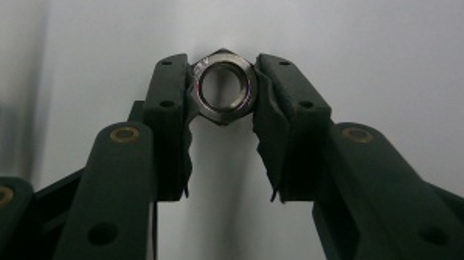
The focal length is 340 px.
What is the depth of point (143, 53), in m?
0.112
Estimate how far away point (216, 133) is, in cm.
11.2
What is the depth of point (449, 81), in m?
0.114
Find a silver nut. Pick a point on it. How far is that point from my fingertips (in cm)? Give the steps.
Where the fingertips would meet: at (230, 116), depth ≈ 11.2 cm
Silver nut: at (224, 59), depth ≈ 9.5 cm
Forward = object depth - fingertip depth = 9.5 - 11.2 = -1.7 cm
Right of the fingertips ≈ -0.3 cm
Down from the fingertips ≈ -1.7 cm
Distance = √(forward² + right² + down²) = √((-1.7)² + (-0.3)² + (-1.7)²) = 2.4 cm
